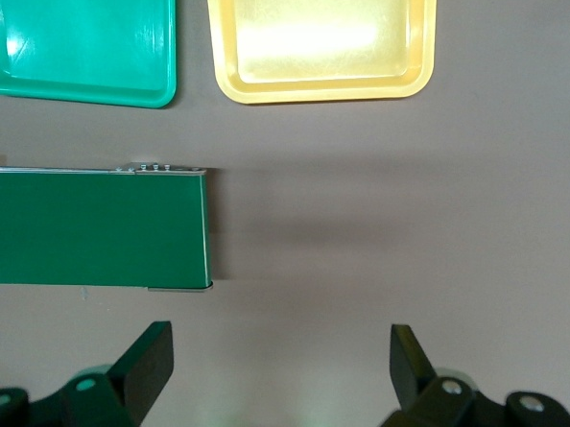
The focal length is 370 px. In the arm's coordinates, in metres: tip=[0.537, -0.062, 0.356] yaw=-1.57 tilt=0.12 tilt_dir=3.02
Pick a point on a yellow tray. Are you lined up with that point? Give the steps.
Yellow tray: at (301, 33)
Spot straight below the gripper: (302, 180)
Offset right in the image ≈ 0.002 m
Offset up in the image ≈ 0.188 m
Image right, in the arm's axes = (cos(yaw), sin(yaw)) = (cos(-1.57), sin(-1.57)) = (0.001, -1.000)
Image up, in the arm's axes = (-sin(yaw), cos(yaw)) = (1.000, 0.001)
Move = offset right × image right + offset up × image up = 0.002 × (0.001, -1.000) + 0.188 × (1.000, 0.001) = (0.188, -0.002) m
Goal = tip + move = (0.537, -0.062) + (0.188, -0.002) = (0.725, -0.064) m
Length of the move = √(0.188² + (-0.002)²) = 0.188 m
Lined up (within 0.02 m)? 0.188 ≥ 0.02, so no
